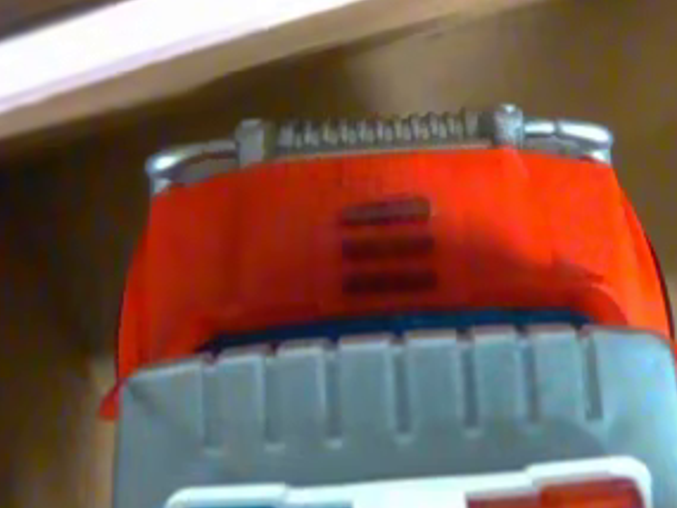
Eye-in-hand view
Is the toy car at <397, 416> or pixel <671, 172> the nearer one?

The toy car at <397, 416> is the nearer one.

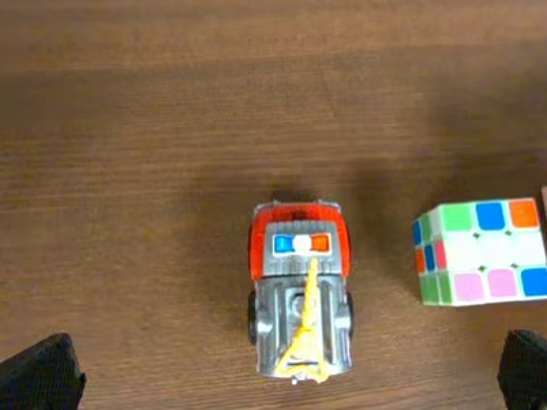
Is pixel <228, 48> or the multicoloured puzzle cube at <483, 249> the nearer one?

The multicoloured puzzle cube at <483, 249> is the nearer one.

